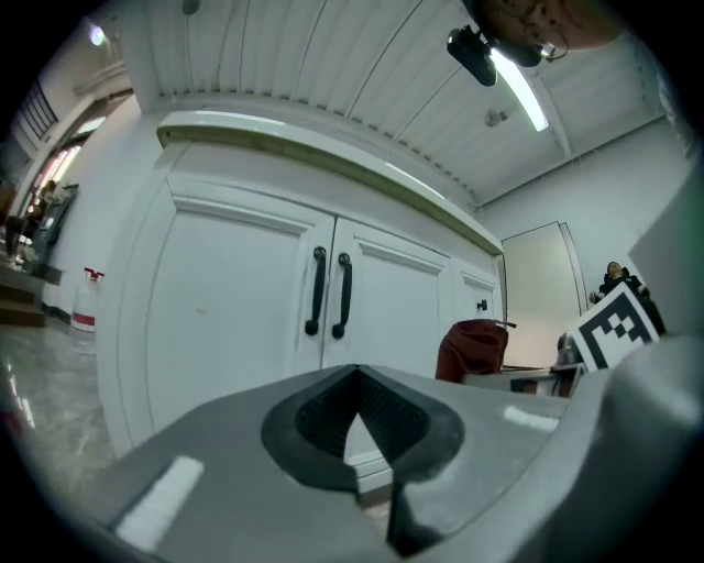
Say how far pixel (375,399) is from the door handles at (344,293). A rough figure will do. Reply in plain English.
It comes to 0.15 m.

Say how far pixel (279,189) is from pixel (204,305). A rough figure will do. Reply in plain English.
It comes to 0.20 m.

Say how far pixel (264,152) is from pixel (255,328). A rough figure will do. Reply in plain English.
It comes to 0.29 m.

